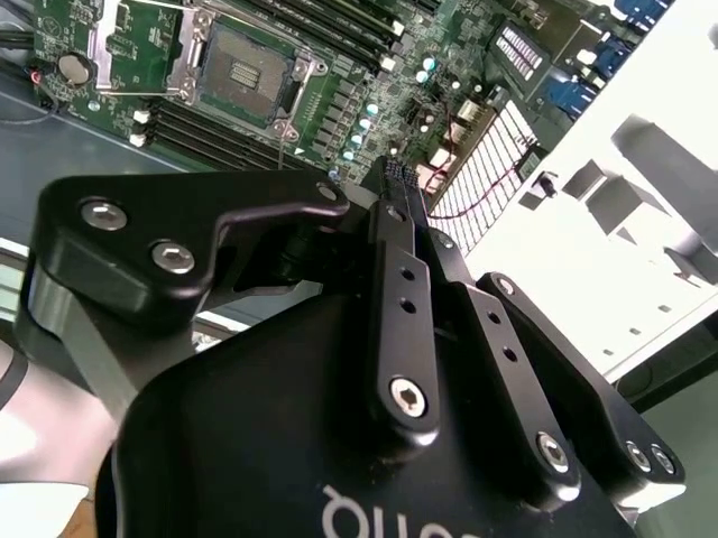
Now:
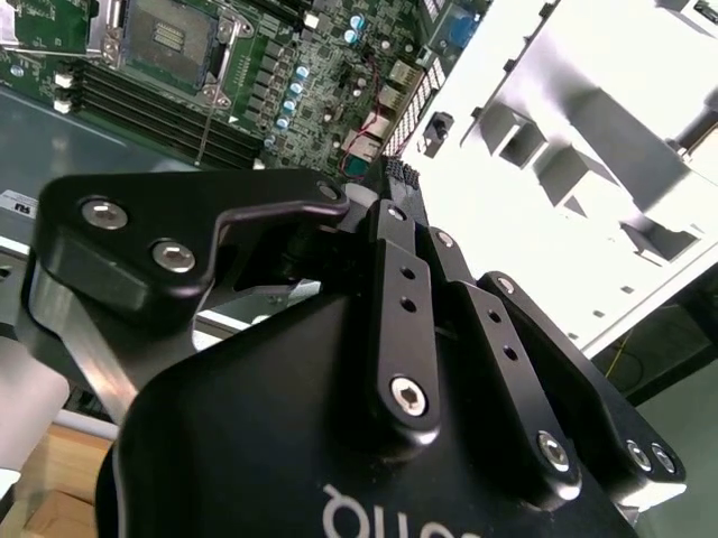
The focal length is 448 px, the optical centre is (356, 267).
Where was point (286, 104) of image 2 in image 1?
[354, 138]
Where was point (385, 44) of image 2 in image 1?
[455, 84]
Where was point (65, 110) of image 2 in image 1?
[140, 143]
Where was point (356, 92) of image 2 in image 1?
[423, 128]
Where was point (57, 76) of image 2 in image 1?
[136, 112]
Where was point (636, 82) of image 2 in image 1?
[689, 117]
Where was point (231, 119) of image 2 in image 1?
[297, 151]
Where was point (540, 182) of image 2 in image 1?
[589, 210]
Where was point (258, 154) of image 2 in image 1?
hidden
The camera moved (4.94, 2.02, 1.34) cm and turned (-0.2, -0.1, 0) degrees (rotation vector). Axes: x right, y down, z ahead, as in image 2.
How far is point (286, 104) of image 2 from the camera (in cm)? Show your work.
Same point in image 1: (354, 138)
Lens distortion: small
With the camera's turn undone = (354, 138) rotated by (0.2, 0.1, 0) degrees = (355, 136)
Parallax in x = 355 − 286 = 69 px
Pixels from centre = 355 − 356 = -1 px
Depth = (focal length × move right − pixels from centre × move ahead) / parallax = (448 × 4.94 − (-1) × 1.34) / 69 = (2213.12 − (-1.34)) / 69 = 2214.46 / 69 = 32.1 cm
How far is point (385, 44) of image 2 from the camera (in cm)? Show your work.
Same point in image 1: (455, 84)
Lens distortion: small
With the camera's turn undone = (455, 84) rotated by (0.2, 0.1, 0) degrees = (456, 82)
Parallax in x = 456 − 385 = 71 px
Pixels from centre = 456 − 356 = 100 px
Depth = (focal length × move right − pixels from centre × move ahead) / parallax = (448 × 4.94 − 100 × 1.34) / 71 = (2213.12 − 134) / 71 = 2079.12 / 71 = 29.3 cm
